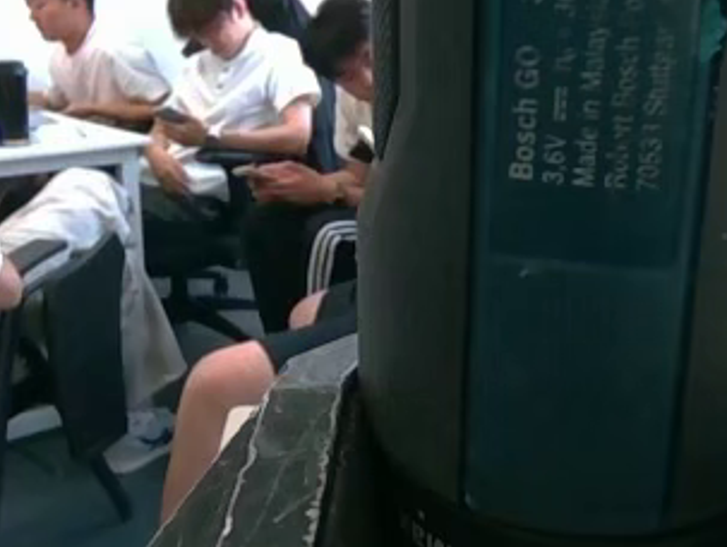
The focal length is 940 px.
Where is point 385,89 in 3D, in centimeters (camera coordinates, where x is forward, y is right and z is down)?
(6.8, 0.2, -1.3)

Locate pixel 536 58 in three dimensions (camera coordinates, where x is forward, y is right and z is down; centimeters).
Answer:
(5.9, 1.1, -1.4)

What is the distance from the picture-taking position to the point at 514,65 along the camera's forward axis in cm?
6.0

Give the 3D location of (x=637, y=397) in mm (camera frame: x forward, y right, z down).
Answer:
(64, 19, 9)

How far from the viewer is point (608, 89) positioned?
5.8 cm

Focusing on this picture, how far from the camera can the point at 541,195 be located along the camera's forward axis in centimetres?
6.1

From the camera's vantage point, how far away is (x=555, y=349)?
0.211 ft

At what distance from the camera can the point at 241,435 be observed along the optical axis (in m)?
0.08

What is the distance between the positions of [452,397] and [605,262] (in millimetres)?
16

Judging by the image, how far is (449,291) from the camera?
6.6 centimetres

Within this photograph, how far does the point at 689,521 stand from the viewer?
0.224ft

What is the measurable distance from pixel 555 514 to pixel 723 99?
0.107 ft

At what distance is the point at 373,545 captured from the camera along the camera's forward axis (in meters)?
0.08

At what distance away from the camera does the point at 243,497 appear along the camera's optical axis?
6.9cm

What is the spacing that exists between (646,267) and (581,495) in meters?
0.02
